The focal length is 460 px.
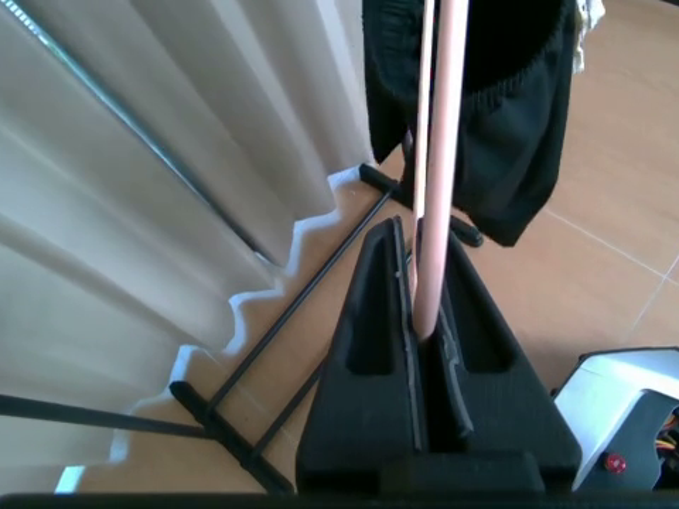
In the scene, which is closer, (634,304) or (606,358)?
(606,358)

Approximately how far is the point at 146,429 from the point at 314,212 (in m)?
0.660

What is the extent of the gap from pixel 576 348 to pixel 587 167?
19.40 inches

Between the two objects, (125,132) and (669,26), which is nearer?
(125,132)

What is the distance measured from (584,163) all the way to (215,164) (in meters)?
0.940

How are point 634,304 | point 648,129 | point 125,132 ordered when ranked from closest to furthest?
point 125,132
point 634,304
point 648,129

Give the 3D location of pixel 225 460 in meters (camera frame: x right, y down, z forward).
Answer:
(-0.268, 0.488, 1.114)

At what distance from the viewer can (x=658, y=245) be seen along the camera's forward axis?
41.51 inches

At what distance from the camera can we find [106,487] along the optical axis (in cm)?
117.5

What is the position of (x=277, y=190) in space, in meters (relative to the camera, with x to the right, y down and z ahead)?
(-0.148, -0.158, 1.146)

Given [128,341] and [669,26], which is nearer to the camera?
[128,341]

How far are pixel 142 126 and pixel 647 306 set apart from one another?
109.1 cm

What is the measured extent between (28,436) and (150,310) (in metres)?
0.350

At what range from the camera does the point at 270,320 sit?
1231 millimetres

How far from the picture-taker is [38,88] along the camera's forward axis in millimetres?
615

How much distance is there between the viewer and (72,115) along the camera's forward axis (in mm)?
660

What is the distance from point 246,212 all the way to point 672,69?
1.245m

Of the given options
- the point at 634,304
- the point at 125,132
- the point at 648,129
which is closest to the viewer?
the point at 125,132

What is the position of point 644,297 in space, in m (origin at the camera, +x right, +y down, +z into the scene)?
(0.706, 0.100, 1.014)

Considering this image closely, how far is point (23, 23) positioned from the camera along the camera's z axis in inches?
21.76

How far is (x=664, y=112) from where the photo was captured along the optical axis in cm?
118.9

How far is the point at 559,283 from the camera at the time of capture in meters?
1.078

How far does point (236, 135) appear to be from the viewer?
3.131 ft
